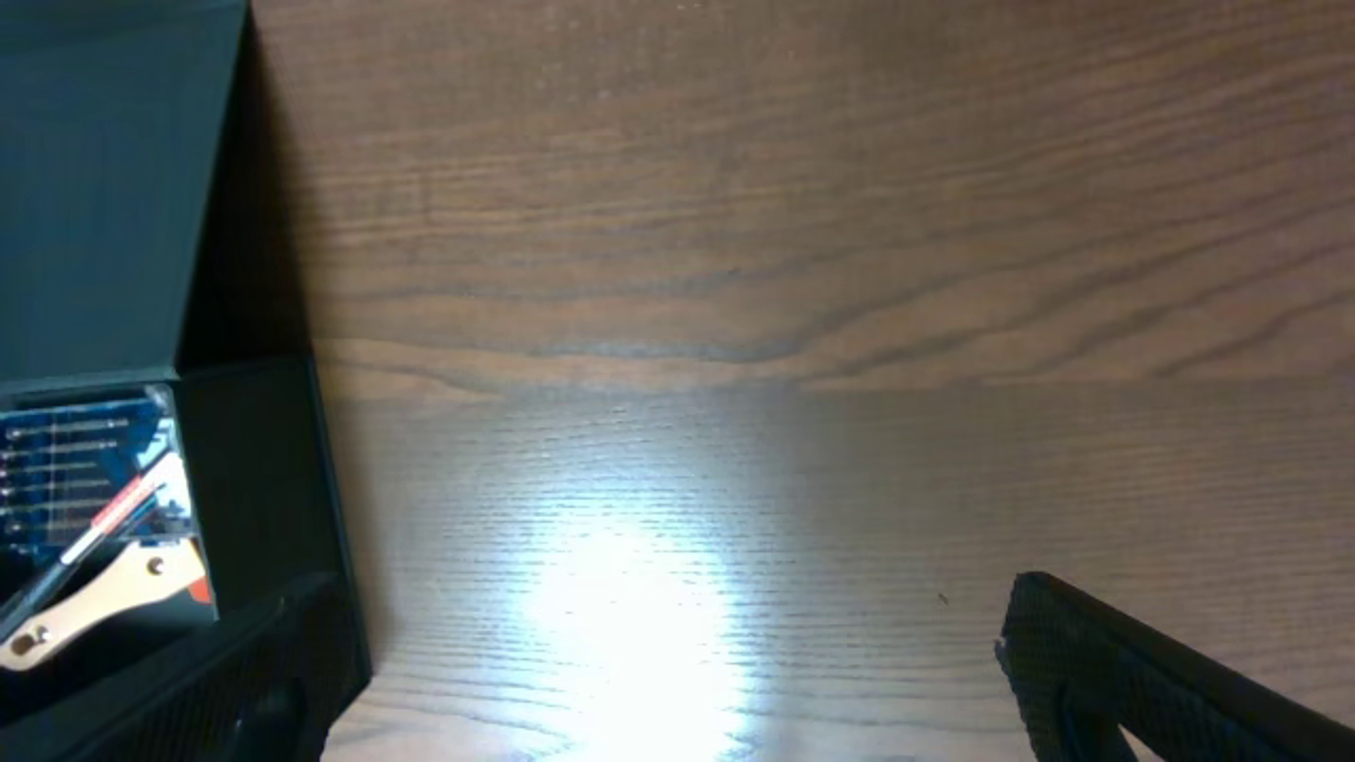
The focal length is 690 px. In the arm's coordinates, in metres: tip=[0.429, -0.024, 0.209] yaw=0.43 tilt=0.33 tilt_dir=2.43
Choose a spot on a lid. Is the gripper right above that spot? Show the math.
Lid: at (115, 64)
Where the gripper would land: (741, 393)
Offset right in the image: about -0.296 m
Offset up in the image: about 0.149 m
Image right, in the arm's axes = (cos(yaw), sin(yaw)) = (cos(0.43), sin(0.43)) = (0.909, 0.417)
Image up, in the arm's axes = (-sin(yaw), cos(yaw)) = (-0.417, 0.909)
Move = offset right * image right + offset up * image up = -0.296 * (0.909, 0.417) + 0.149 * (-0.417, 0.909) = (-0.331, 0.012) m
Goal = tip + move = (0.429, -0.024) + (-0.331, 0.012) = (0.098, -0.012) m
Distance to move = sqrt((-0.331)^2 + 0.012^2) = 0.331 m
Lined up (within 0.02 m)? 0.331 >= 0.02, so no
